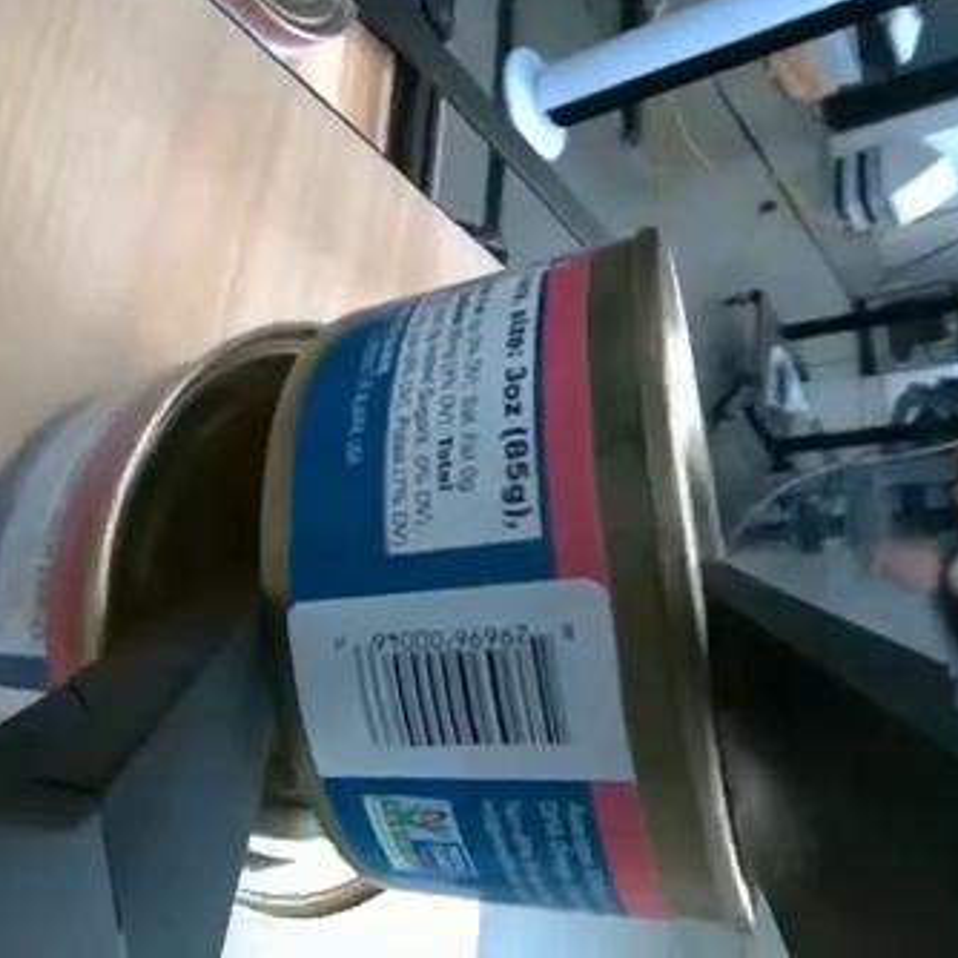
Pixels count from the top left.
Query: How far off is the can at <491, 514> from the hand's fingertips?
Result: 2.5 cm
